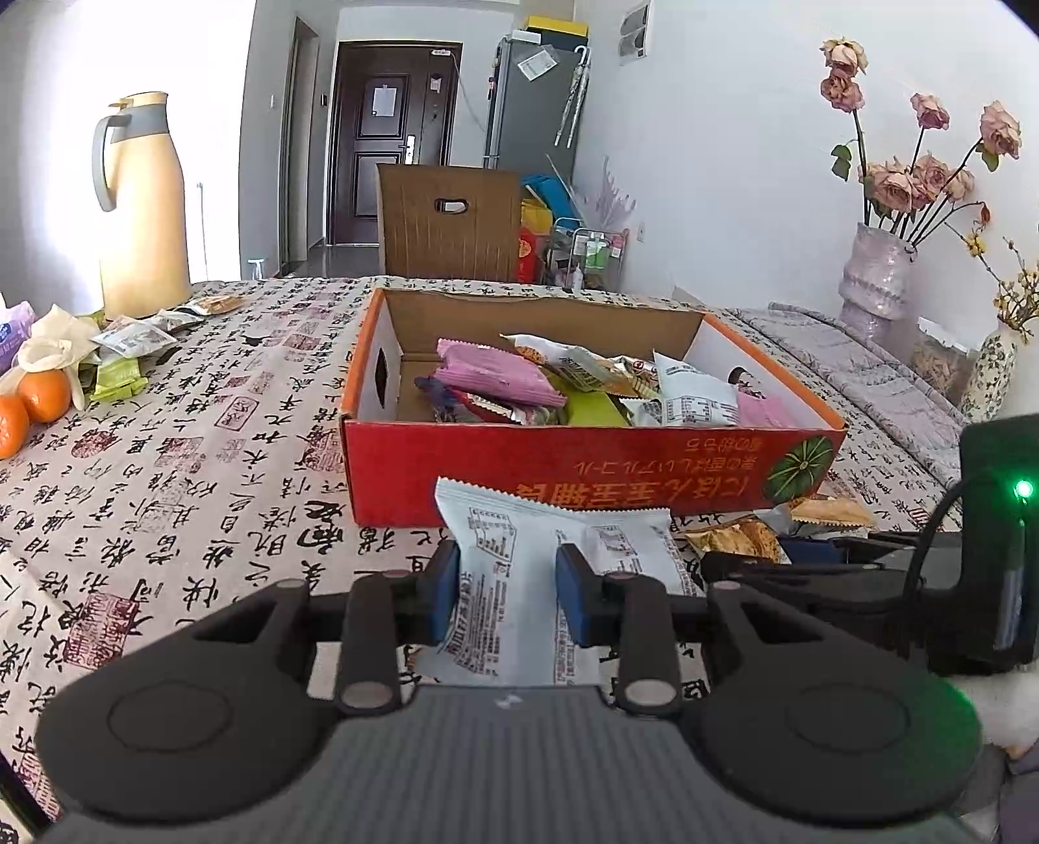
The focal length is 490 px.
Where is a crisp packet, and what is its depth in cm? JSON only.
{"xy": [485, 371], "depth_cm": 27.5}
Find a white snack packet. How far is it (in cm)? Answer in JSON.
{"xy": [698, 400], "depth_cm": 27.2}
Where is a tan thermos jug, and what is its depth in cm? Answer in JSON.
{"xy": [138, 177], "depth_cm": 40.7}
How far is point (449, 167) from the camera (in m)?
1.12
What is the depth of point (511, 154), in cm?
270.4
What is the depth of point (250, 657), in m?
0.06
